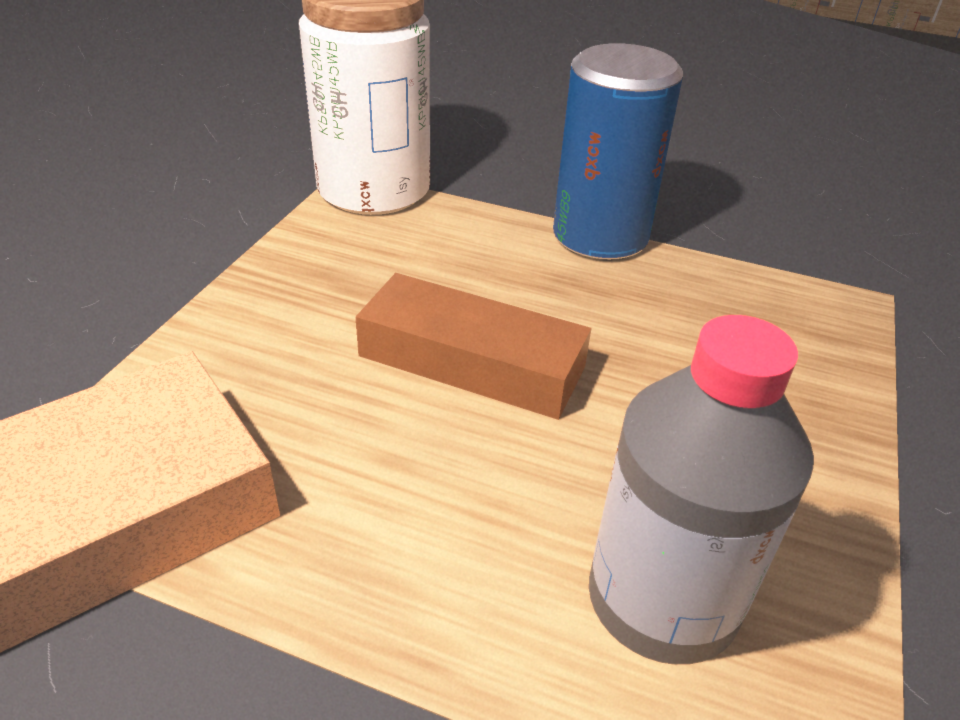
Is the can at (614,148) set back farther from the camera than the surface at (673,672)?
Yes.
Distance of the surface at (341,103) from camera < 20 centimetres?
No.
What's the distance to the jar at (368,101) from the camera position? A rough figure will do. Tell me briefly.
Looks like 50 centimetres.
Depth-wise, the bottle at (701,495) or the surface at (728,158): which comes first? Answer in a sentence.
That's the bottle at (701,495).
Which of the block at (474,343) and the surface at (713,113) is at the front, depth-wise? Tell me briefly.
Looks like the block at (474,343).
The jar at (368,101) is how far from the surface at (728,158)? A rough figure will do. Answer in a sentence.
My estimate is 31 centimetres.
